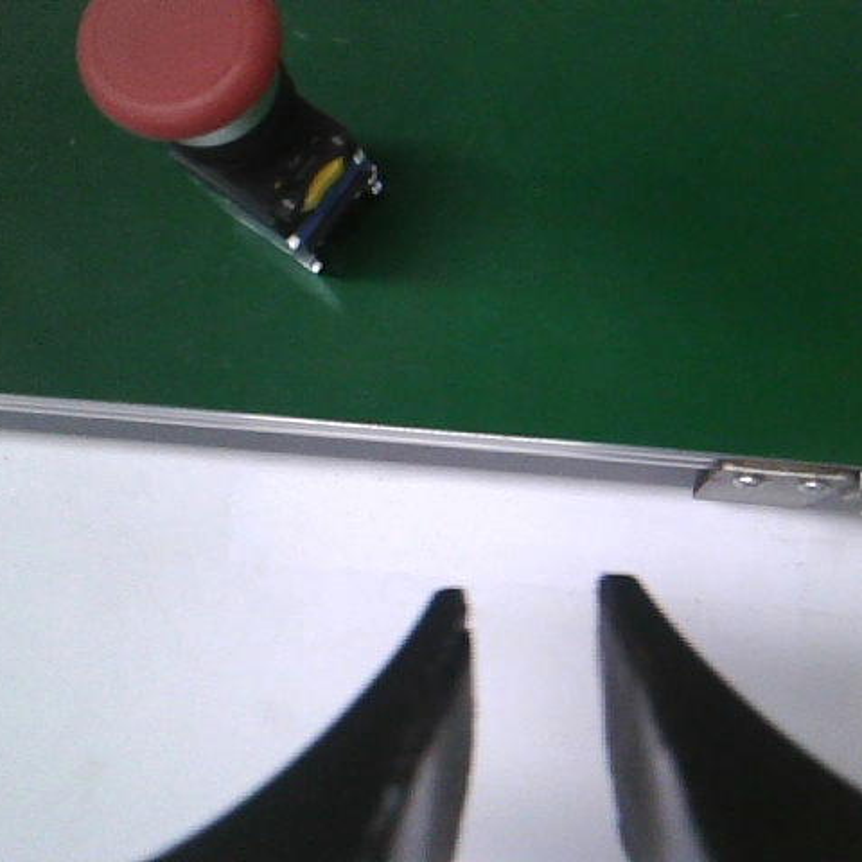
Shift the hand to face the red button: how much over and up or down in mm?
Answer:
Left by 67 millimeters and up by 72 millimeters
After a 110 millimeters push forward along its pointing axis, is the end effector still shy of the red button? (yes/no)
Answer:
No
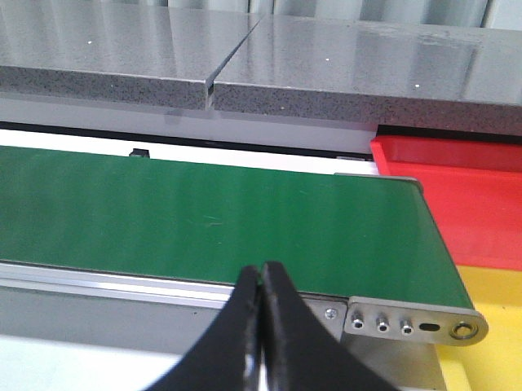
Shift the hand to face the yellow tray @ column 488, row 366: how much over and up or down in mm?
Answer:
Right by 156 millimeters and down by 145 millimeters
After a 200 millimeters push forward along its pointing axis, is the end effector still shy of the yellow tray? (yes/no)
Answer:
No
